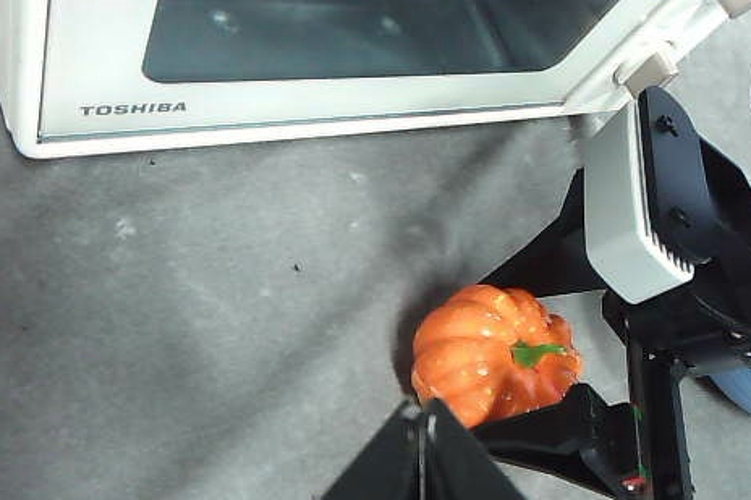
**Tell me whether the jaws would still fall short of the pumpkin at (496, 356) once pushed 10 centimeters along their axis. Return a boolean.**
true

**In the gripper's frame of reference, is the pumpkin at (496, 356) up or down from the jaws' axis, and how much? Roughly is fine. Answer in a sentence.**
The up/down offset of the pumpkin at (496, 356) from the tool axis, in the gripper frame, is 9 centimeters down.

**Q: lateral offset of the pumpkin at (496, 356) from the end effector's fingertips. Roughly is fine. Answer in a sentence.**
The side-to-side move that centers the gripper on the pumpkin at (496, 356) is 3 centimeters to the right.

